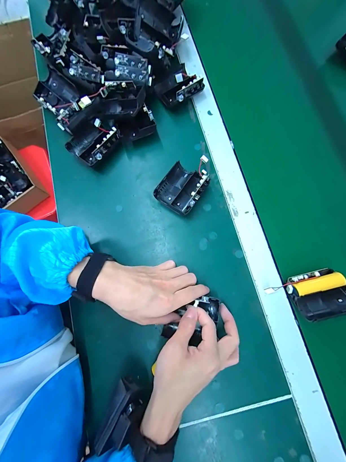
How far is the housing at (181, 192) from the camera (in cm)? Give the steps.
Endpoints: (204, 169), (174, 212)
Actual size ~ 8.9 cm
Size in the image = sqrt((204 - 174)**2 + (212 - 169)**2) = 52 px
Focal length ~ 200 px
Depth = focal length * actual size / size in the image = 200 * 8.9 / 52 = 34.2 cm
